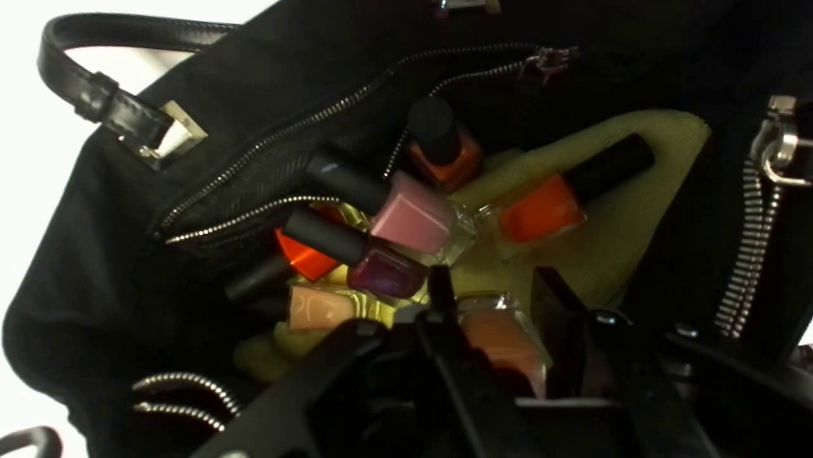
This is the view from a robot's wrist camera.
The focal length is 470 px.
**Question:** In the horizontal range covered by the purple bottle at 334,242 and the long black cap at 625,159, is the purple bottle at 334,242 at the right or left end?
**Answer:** left

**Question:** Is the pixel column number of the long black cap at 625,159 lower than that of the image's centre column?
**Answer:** no

